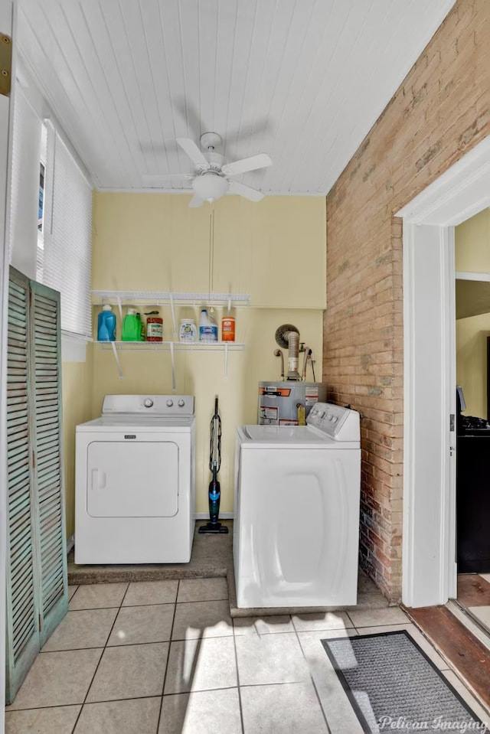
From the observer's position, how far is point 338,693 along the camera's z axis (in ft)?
5.09

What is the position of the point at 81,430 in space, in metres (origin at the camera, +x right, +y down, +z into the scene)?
(-0.99, 0.38, 2.38)

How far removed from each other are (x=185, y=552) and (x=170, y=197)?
8.88ft

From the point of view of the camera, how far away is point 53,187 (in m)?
2.41

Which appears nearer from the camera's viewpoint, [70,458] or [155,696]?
[155,696]

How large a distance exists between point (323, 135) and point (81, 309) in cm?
208

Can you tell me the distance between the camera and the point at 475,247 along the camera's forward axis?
272 centimetres

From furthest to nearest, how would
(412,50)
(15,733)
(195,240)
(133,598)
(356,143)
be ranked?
(195,240) → (356,143) → (133,598) → (412,50) → (15,733)

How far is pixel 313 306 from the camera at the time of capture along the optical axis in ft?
10.9

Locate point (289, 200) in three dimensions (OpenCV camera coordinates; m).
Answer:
(0.38, -1.41, 3.34)

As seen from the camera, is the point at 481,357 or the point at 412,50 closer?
the point at 412,50

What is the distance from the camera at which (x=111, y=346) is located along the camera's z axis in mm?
3260

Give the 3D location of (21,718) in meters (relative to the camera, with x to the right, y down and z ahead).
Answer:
(-0.82, 1.29, 1.44)

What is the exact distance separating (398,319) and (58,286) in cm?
207

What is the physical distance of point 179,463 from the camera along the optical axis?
7.98 feet

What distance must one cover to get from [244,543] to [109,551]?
0.93 metres

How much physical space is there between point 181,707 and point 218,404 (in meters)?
2.06

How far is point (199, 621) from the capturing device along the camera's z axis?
2012 millimetres

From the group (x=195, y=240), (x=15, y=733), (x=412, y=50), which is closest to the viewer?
(x=15, y=733)

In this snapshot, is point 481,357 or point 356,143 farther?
point 481,357

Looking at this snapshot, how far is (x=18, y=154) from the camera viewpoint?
201 centimetres

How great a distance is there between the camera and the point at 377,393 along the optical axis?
230 cm

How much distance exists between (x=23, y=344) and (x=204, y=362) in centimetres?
167
